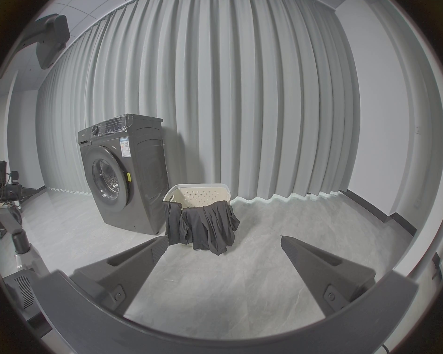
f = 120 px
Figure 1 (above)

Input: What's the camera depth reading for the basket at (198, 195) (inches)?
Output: Roughly 34.7 inches
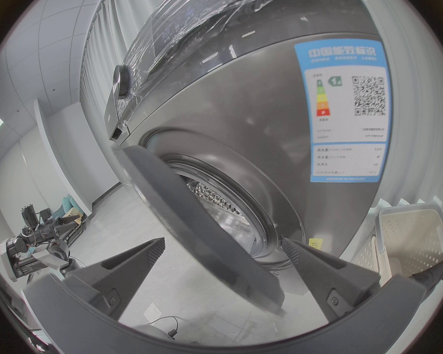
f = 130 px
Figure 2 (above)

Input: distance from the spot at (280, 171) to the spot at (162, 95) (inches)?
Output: Roughly 6.3 inches
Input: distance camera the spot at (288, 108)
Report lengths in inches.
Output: Roughly 3.2 inches
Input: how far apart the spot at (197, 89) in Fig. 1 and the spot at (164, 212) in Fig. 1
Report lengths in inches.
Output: Roughly 45.3 inches
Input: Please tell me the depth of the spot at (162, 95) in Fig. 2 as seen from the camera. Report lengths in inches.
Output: Roughly 5.1 inches
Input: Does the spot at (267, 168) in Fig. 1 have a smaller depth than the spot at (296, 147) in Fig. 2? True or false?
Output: False
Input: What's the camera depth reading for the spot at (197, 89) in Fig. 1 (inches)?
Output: Roughly 38.2 inches
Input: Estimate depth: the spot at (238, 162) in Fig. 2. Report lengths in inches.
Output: Roughly 5.6 inches
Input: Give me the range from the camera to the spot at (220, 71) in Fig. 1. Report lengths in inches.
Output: Roughly 35.3 inches
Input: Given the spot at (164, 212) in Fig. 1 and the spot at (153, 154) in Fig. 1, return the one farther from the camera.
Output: The spot at (164, 212) in Fig. 1
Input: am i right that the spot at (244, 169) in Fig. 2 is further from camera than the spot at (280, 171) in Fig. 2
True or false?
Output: True
